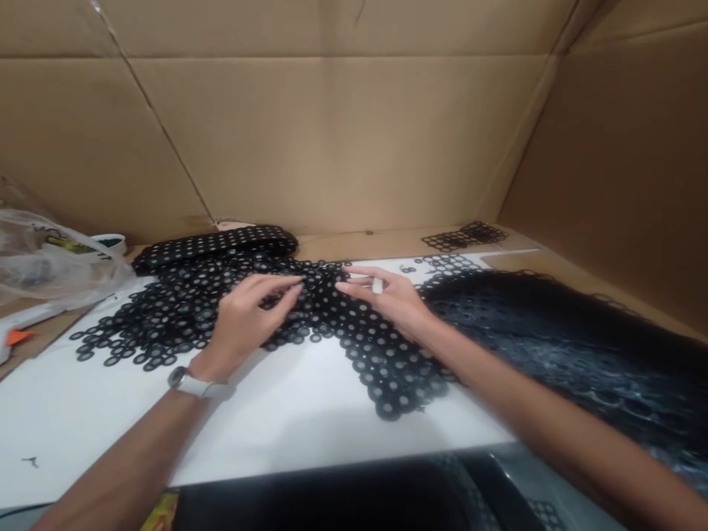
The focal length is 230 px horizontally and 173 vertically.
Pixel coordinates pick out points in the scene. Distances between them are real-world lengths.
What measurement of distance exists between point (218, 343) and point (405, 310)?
23.2 cm

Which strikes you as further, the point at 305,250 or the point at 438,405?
the point at 305,250

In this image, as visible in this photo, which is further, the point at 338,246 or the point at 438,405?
the point at 338,246

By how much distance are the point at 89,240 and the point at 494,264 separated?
90.5 cm

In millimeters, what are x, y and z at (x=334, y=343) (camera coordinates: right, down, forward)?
(-31, 160, 359)

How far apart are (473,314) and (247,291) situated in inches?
13.66

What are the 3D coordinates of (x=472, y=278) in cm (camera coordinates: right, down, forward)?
(24.6, 3.7, 50.6)

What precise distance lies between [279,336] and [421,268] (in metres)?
0.354

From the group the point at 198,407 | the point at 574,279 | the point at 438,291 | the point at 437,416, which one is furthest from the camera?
the point at 574,279

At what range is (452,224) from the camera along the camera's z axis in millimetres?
717

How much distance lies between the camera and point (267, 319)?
0.941 feet

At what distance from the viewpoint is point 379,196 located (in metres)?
0.591

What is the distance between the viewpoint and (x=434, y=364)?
0.327 m

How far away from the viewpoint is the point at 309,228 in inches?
25.33

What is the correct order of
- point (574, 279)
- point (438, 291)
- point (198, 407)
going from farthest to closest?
point (574, 279)
point (438, 291)
point (198, 407)

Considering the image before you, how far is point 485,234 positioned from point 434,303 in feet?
1.289

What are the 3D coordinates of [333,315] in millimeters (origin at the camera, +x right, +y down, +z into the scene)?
(-33, 105, 372)

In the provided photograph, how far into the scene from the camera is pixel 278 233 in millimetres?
569

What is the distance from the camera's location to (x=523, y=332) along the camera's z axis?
1.146 ft

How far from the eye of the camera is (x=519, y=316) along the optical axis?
378 millimetres

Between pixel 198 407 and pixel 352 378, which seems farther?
pixel 352 378

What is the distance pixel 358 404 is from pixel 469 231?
0.637m

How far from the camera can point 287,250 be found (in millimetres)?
543
